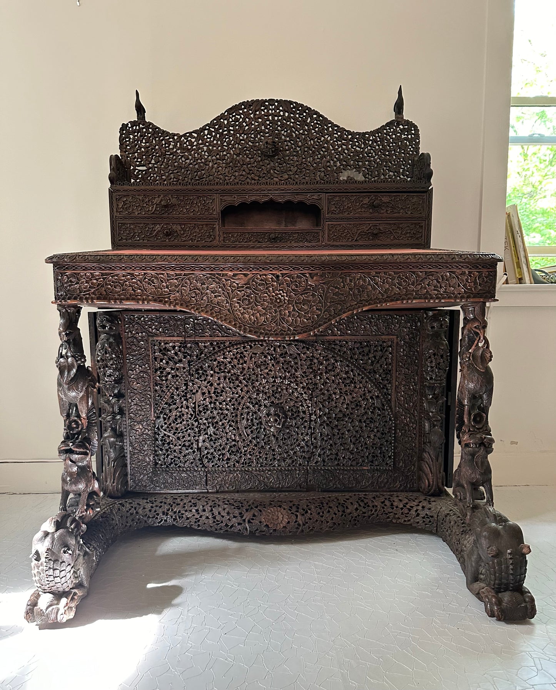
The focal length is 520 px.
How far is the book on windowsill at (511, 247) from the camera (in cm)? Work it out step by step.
Edges: (507, 210), (519, 284)
True span ≈ 36.3 cm
Span in pixels = √((519 - 507)² + (284 - 210)²) = 75 px
Depth = focal length · true span / span in pixels = 520 · 36.3 / 75 = 251.7 cm
